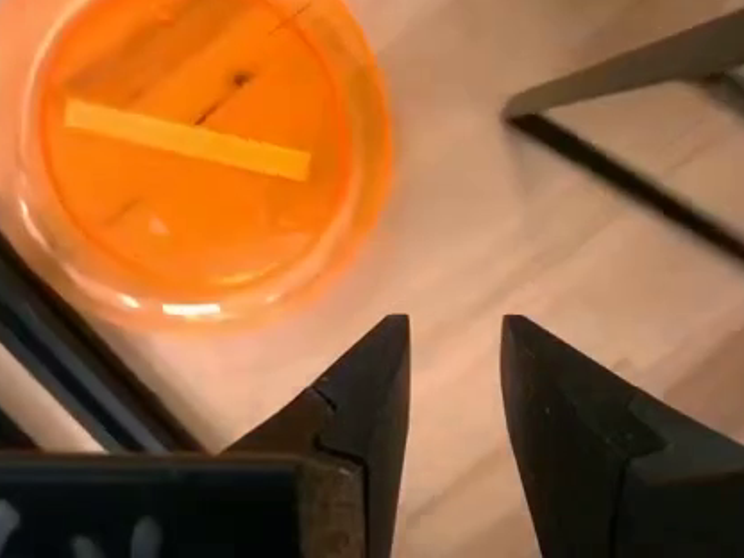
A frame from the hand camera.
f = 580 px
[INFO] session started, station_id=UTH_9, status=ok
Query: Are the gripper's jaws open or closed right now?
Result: The gripper is open, with a gap between its two jaws.
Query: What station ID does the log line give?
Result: UTH_9
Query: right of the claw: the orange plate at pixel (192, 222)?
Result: no
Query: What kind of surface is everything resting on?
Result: A light wooden surface
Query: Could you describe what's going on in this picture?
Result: A robot's wrist camera looks down past two dark gripper fingers at a pale wooden surface. A see-through orange round dish sits at the upper left with a yellow-orange strip across it. A grey, angular object is partly visible at the upper right, and dark bars run along the lower left.
